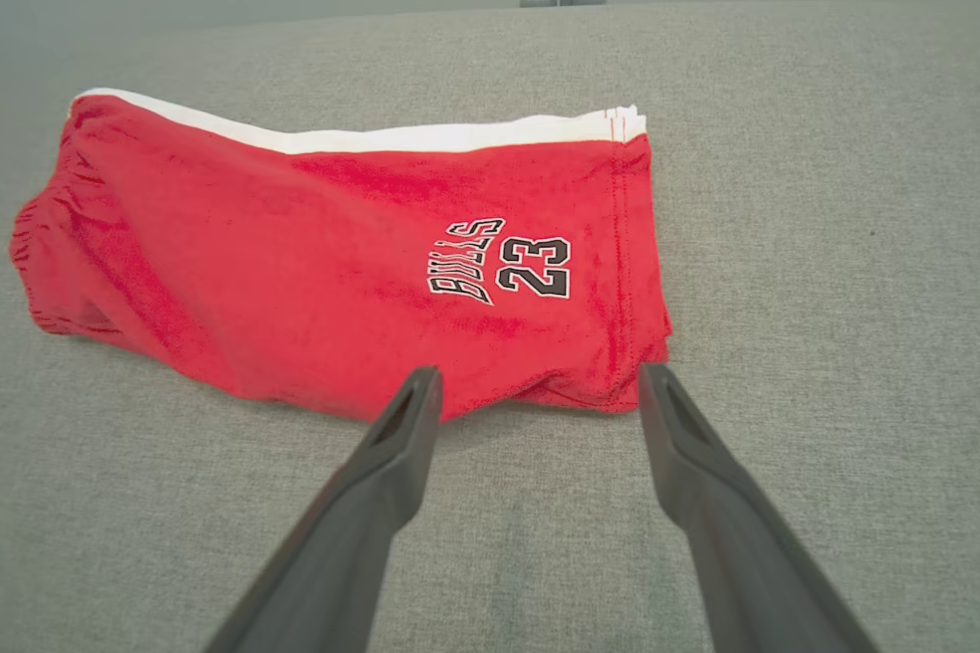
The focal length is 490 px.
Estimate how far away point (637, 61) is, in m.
0.306
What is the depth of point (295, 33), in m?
0.370
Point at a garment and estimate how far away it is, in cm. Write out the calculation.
Position in the image: (311, 261)
Edge pixels: (10, 247), (658, 269)
Size in the image = sqrt((658 - 10)^2 + (269 - 247)^2) = 648 px
True size ≈ 29.6 cm
Distance = focal length * true size / size in the image = 490 * 29.6 / 648 = 22.4 cm
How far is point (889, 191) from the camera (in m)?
0.240
